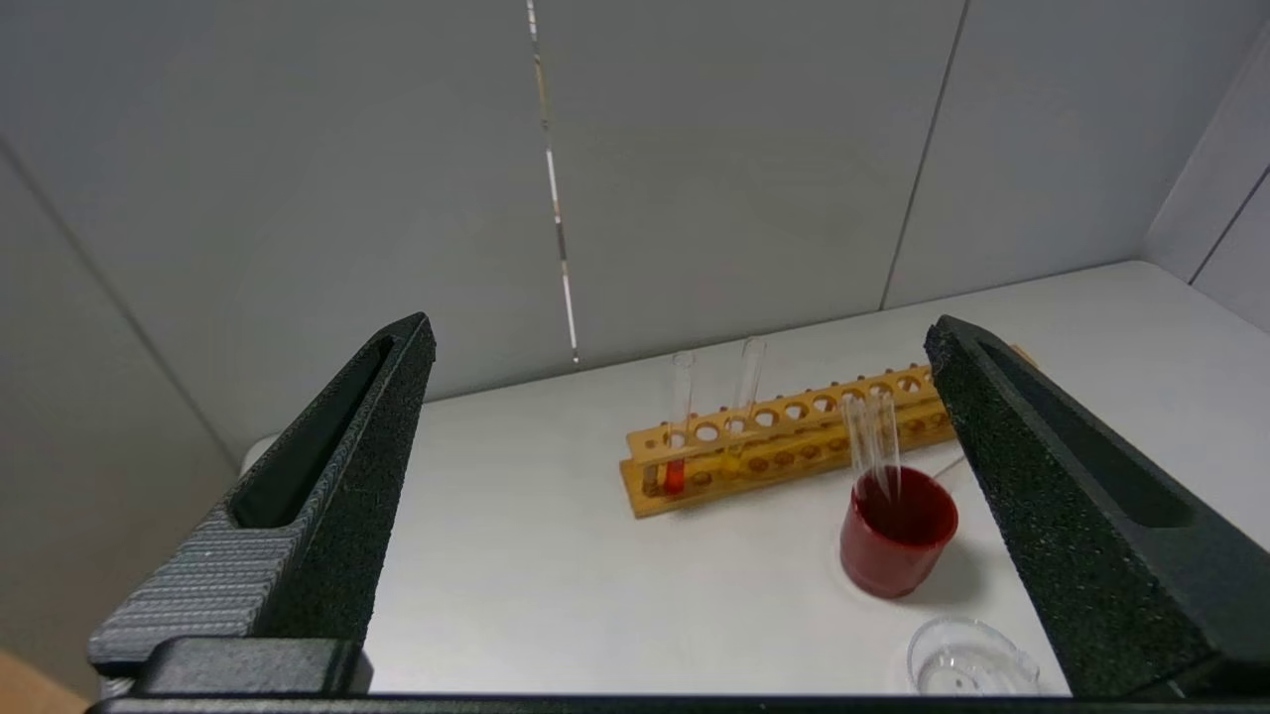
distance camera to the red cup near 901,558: 49.4 centimetres
